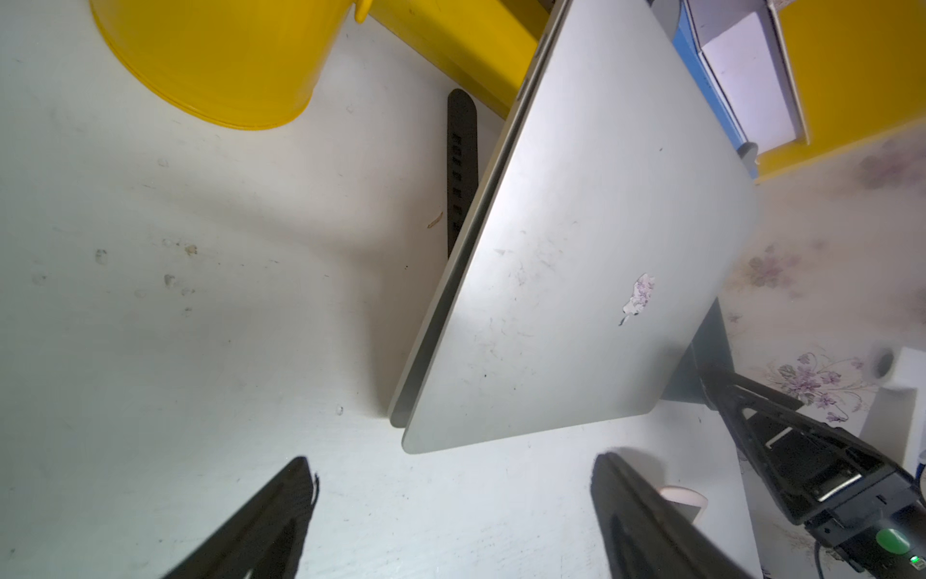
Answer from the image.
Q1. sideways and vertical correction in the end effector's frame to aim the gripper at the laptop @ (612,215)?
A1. Move the gripper 8.2 cm right and 4.2 cm up.

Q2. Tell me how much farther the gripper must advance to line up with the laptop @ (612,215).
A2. Looks like 10.6 cm.

